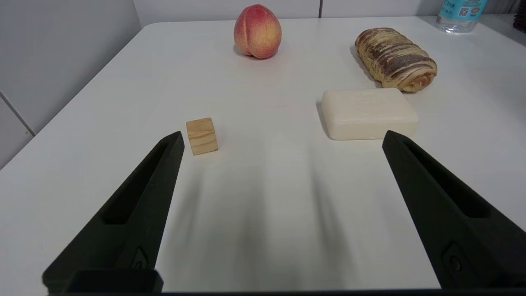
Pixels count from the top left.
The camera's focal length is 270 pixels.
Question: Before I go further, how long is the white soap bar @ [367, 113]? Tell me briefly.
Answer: Probably 9 cm.

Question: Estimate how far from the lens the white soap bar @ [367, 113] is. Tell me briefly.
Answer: About 26 cm.

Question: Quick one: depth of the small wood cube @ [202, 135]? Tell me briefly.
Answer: It's 25 cm away.

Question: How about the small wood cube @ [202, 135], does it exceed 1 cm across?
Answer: Yes.

